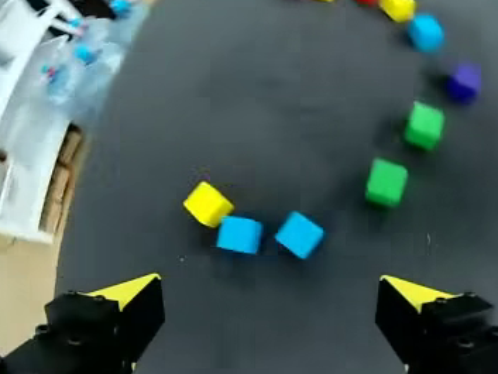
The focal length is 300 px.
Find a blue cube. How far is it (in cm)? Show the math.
Position in the image: (301, 234)
Endpoints: (284, 224), (315, 246)
Size in the image = √((315 - 284)² + (246 - 224)²) = 38 px
Real size ≈ 3.3 cm
Distance from the camera = focal length × real size / size in the image = 300 × 3.3 / 38 = 26.1 cm
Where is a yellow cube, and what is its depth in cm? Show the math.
Position in the image: (206, 203)
Endpoints: (196, 217), (219, 192)
Size in the image = √((219 - 196)² + (217 - 192)²) = 34 px
Real size ≈ 3.3 cm
Distance from the camera = focal length × real size / size in the image = 300 × 3.3 / 34 = 29.1 cm
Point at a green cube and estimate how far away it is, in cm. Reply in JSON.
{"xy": [385, 187], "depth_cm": 24.4}
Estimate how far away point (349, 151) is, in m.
0.29
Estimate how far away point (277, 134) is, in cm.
31.6
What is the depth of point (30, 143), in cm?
127.1
